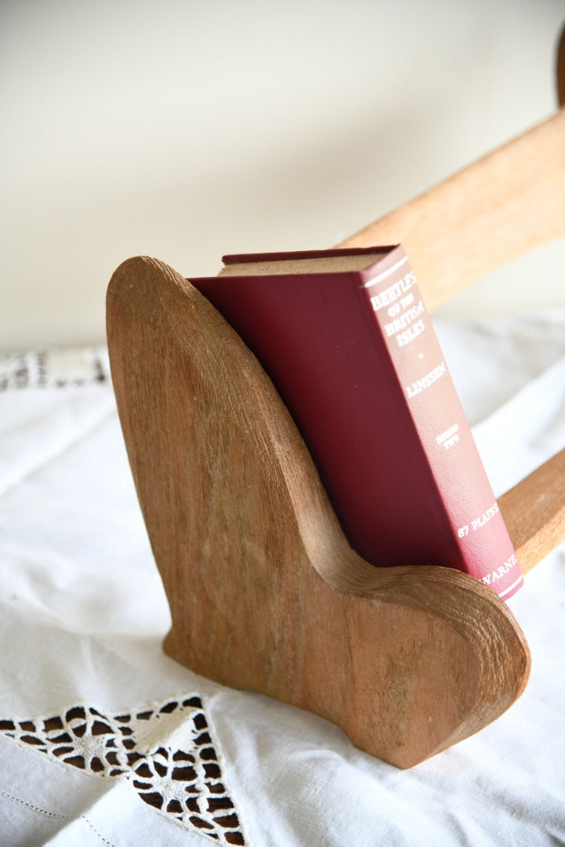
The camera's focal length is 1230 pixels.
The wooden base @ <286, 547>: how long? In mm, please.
245 mm
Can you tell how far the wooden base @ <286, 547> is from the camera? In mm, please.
534 mm
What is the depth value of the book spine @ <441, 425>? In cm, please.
50.1 cm
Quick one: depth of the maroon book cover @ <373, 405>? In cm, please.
49.8 cm
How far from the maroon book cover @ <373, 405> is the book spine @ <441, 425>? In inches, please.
1.2 in
